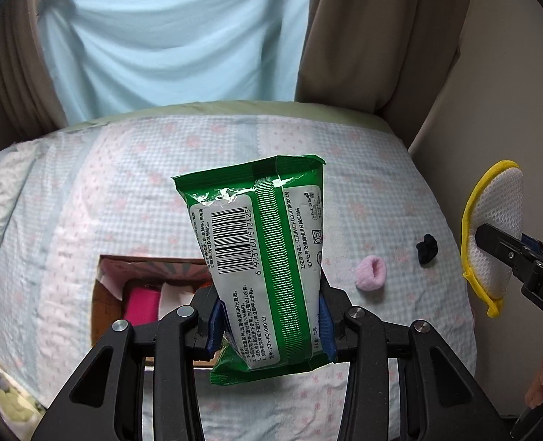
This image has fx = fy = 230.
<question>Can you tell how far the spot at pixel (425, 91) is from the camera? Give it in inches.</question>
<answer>24.8 inches</answer>
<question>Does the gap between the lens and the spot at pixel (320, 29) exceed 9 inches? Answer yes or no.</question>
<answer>Yes</answer>
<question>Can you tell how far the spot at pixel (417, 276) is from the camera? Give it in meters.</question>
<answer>0.456 meters</answer>
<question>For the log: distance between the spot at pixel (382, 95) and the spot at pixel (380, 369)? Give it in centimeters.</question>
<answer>93.0 centimeters</answer>
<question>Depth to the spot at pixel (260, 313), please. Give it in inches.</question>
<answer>3.5 inches</answer>
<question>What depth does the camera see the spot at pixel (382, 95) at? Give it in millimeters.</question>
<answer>703 millimeters</answer>
